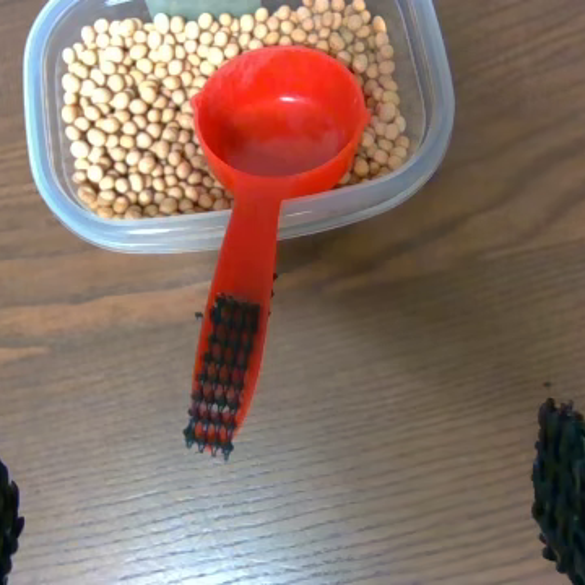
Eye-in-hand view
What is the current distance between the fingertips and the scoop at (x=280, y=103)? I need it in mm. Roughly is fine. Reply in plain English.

roughly 168 millimetres

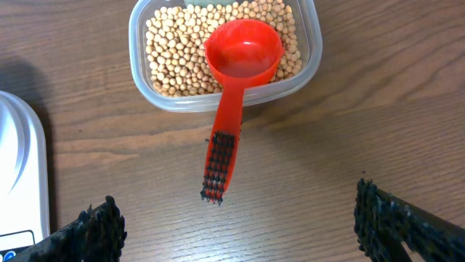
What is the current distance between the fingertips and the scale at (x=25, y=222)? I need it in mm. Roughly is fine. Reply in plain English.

roughly 255 millimetres

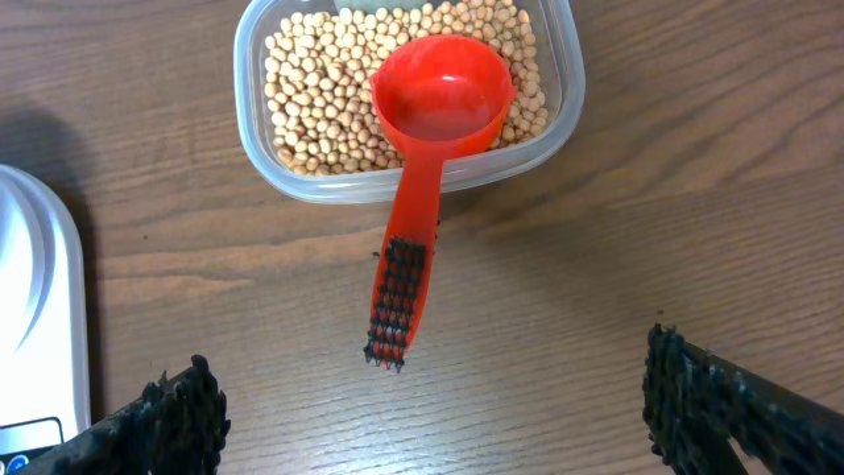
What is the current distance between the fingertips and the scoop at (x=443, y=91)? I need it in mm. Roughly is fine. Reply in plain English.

roughly 163 millimetres

